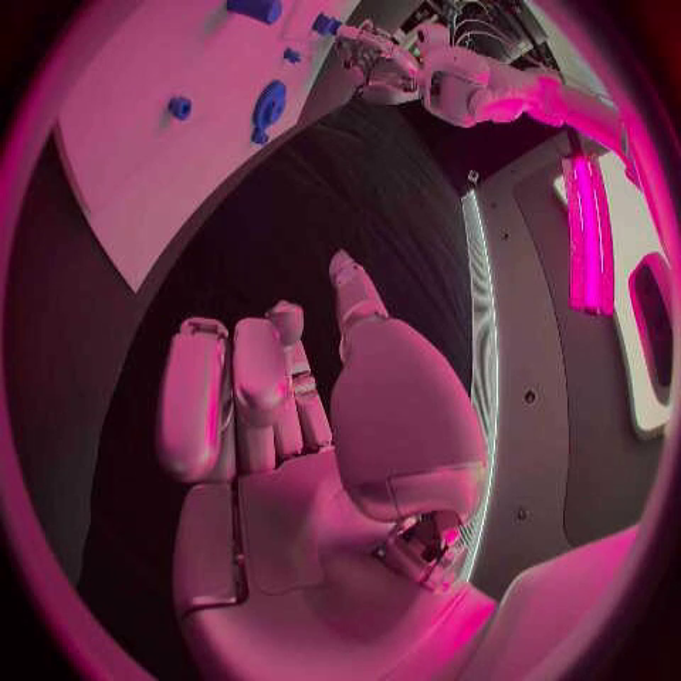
how far apart the point at [494, 307] and the point at [483, 280]
Give it in feet. Round it. Say it as you would aloud. one foot
